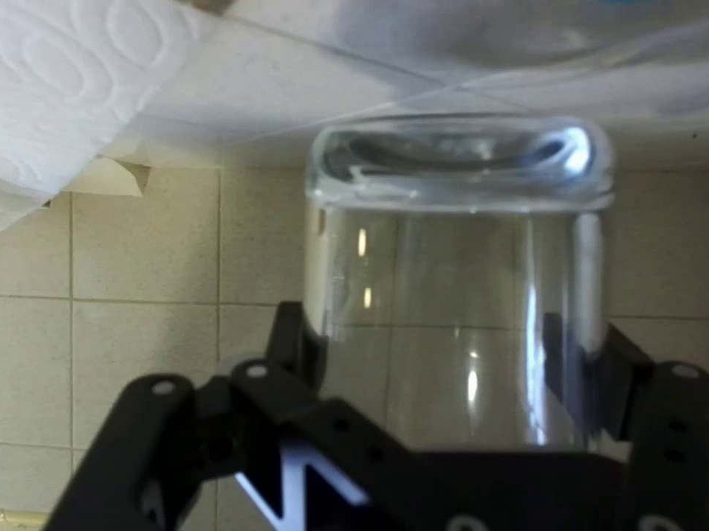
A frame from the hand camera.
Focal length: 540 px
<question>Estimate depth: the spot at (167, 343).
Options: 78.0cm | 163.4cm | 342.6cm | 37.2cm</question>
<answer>37.2cm</answer>
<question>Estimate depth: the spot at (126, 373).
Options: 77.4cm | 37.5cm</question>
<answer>37.5cm</answer>
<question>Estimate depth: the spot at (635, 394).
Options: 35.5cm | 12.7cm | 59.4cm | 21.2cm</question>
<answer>12.7cm</answer>
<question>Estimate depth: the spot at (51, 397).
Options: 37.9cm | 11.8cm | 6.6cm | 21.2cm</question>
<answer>37.9cm</answer>
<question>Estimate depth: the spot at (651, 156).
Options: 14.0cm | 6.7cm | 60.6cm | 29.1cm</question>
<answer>29.1cm</answer>
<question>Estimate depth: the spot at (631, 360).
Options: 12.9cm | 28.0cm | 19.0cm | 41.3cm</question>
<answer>12.9cm</answer>
